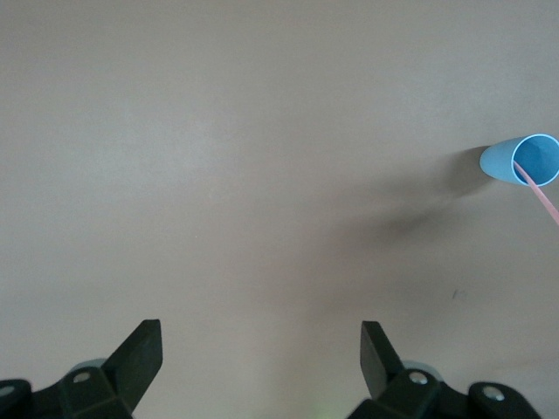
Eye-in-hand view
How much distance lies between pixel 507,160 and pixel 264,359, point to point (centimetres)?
approximately 54 centimetres
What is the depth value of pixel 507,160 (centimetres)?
approximately 51 centimetres
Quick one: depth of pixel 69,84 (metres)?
approximately 0.57 metres
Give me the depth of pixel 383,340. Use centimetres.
approximately 13 centimetres
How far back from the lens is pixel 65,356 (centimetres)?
approximately 65 centimetres
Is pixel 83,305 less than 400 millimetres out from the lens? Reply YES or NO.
NO
